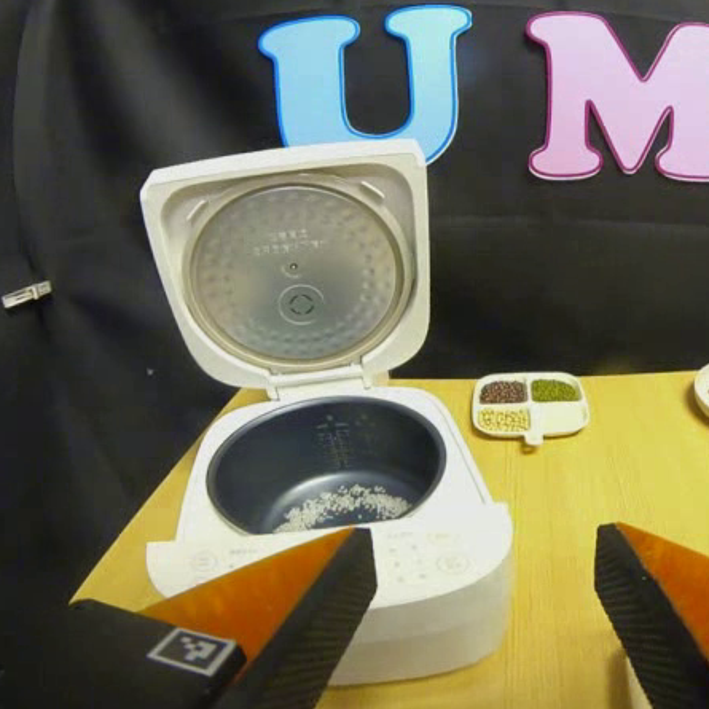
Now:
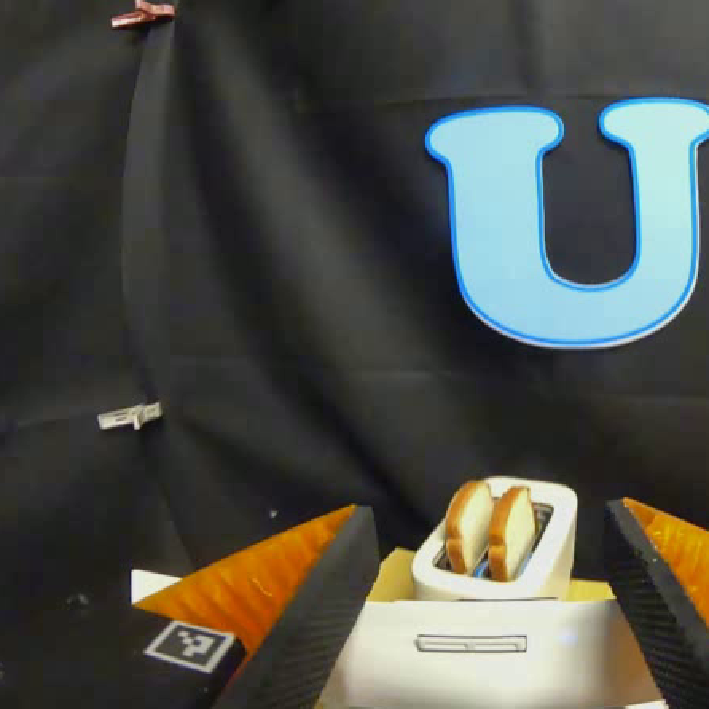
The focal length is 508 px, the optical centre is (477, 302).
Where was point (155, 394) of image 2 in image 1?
[45, 274]
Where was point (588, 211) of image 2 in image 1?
[376, 84]
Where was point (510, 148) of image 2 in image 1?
[320, 45]
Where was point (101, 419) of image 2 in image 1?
[5, 300]
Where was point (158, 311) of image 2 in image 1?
[49, 203]
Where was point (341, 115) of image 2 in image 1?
[193, 31]
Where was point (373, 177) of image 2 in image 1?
[218, 75]
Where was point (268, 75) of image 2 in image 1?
[136, 4]
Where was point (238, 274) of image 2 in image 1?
[112, 162]
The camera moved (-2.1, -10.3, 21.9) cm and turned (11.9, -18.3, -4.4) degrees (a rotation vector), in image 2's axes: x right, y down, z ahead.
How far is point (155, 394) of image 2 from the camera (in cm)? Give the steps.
Match in image 1: (45, 274)
Lens distortion: too large to triangulate
Depth ≈ 66.2 cm
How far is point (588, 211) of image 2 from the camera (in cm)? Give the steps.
Match in image 1: (376, 84)
Lens distortion: too large to triangulate
Depth ≈ 55.0 cm
